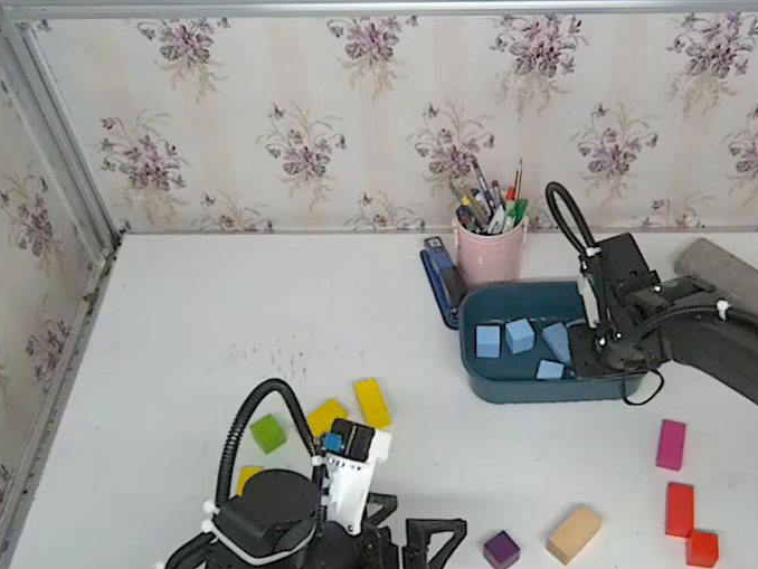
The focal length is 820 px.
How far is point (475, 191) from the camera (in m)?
1.11
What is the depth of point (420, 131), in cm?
114.1
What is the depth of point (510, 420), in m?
1.02
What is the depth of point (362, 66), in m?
1.07
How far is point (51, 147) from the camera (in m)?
1.09
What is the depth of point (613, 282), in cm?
83.3
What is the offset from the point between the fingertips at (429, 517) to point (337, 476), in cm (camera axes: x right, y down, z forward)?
-7.4, -5.5, -8.1
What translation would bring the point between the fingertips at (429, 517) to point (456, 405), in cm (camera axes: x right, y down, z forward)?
2.0, -7.6, 25.6
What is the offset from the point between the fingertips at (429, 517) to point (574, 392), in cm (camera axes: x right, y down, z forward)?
17.0, -9.1, 26.8
